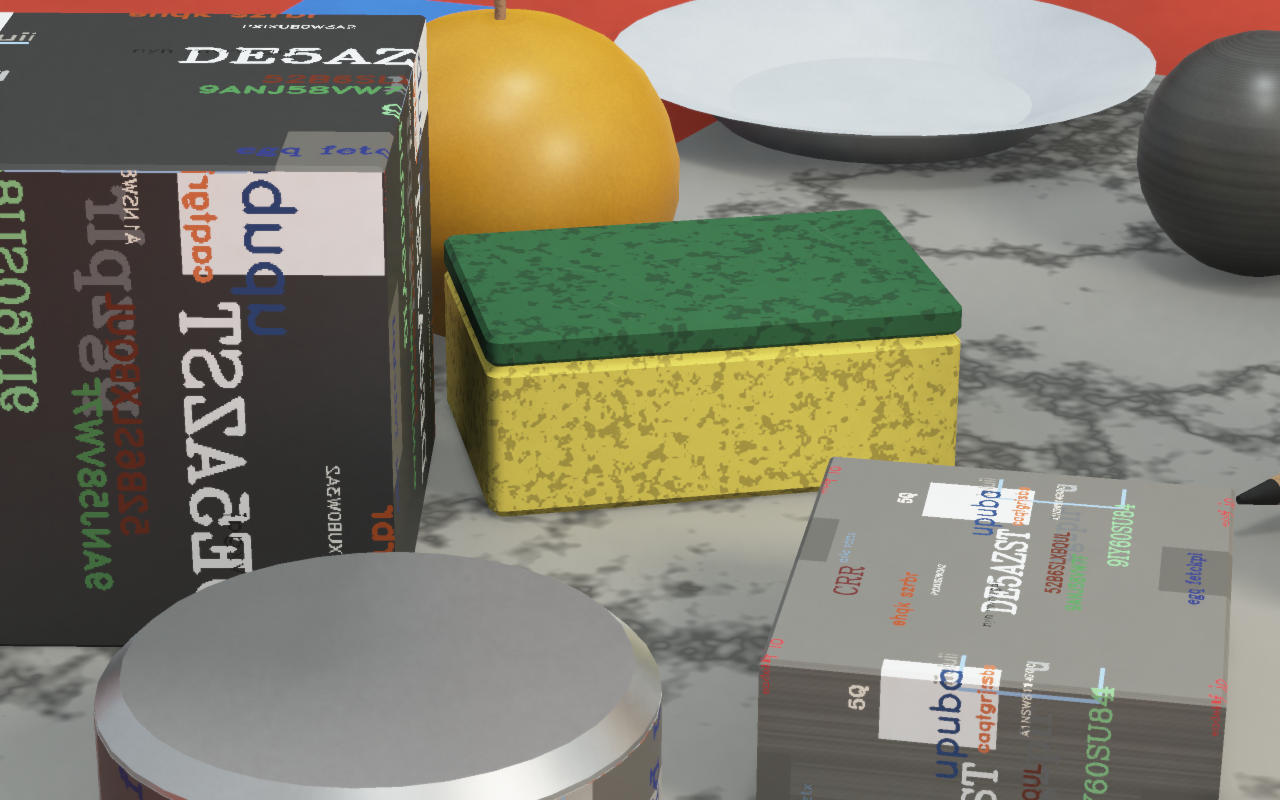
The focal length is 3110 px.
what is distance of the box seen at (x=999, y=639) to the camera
Around 48.6 cm.
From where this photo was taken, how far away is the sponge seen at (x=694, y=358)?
Around 59.3 cm.
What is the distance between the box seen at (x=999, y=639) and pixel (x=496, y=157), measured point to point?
Around 19.6 cm.
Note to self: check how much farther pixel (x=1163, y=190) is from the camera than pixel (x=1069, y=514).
Around 17.8 cm.
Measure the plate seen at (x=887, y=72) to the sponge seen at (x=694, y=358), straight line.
Around 29.0 cm.
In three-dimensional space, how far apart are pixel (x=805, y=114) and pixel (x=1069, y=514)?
Around 31.5 cm.
